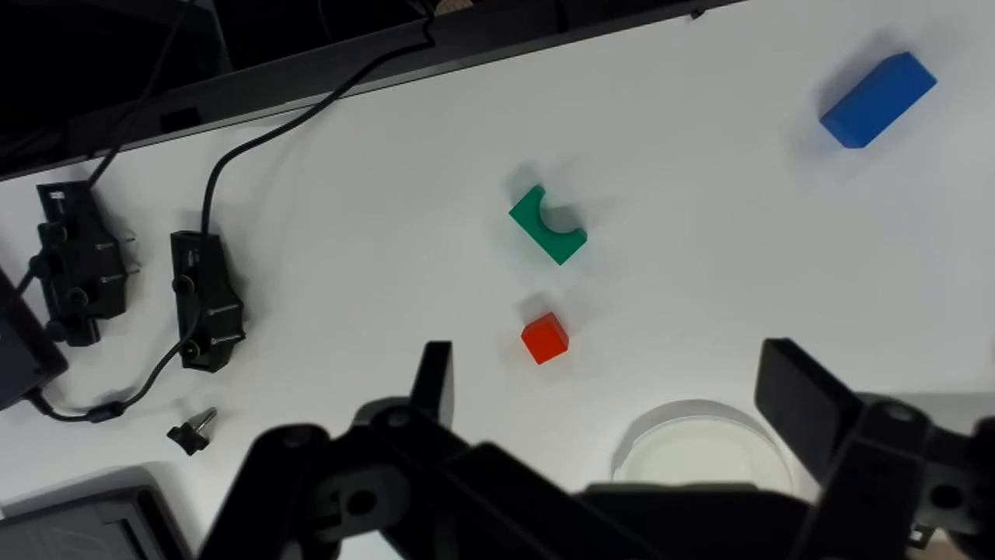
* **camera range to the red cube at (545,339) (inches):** 19
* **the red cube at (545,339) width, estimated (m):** 0.04
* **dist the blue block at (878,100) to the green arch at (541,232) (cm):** 25
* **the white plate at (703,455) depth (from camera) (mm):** 499
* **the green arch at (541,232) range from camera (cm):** 45
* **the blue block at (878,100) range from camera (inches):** 15
